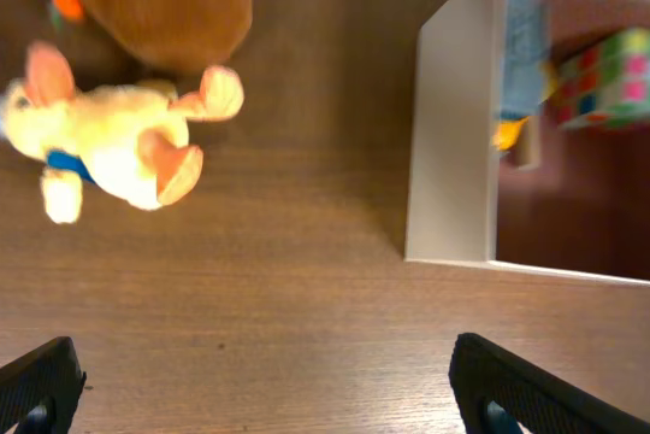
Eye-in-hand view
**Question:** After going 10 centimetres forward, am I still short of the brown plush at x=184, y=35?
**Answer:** yes

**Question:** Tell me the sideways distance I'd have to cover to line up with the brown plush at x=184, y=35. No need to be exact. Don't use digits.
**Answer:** six centimetres left

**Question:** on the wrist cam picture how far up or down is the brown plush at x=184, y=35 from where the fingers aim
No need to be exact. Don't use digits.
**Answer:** seven centimetres up

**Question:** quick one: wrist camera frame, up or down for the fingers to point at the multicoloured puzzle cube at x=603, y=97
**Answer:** up

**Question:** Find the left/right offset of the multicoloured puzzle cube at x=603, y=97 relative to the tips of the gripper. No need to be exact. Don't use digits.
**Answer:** twenty-six centimetres right

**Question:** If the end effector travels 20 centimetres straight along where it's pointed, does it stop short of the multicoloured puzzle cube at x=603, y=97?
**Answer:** yes

